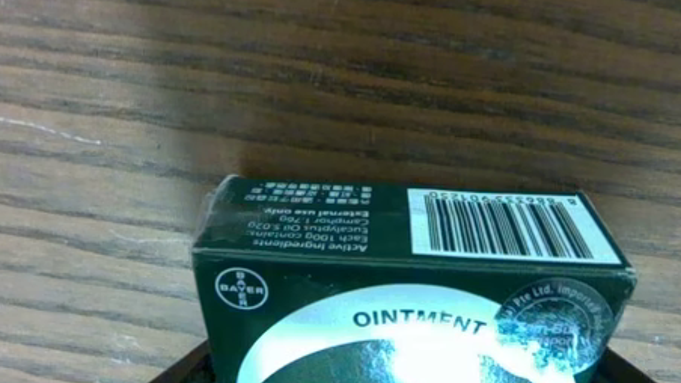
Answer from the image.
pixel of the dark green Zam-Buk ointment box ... x=406, y=276
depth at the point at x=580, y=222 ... 7 cm
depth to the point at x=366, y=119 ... 8 cm
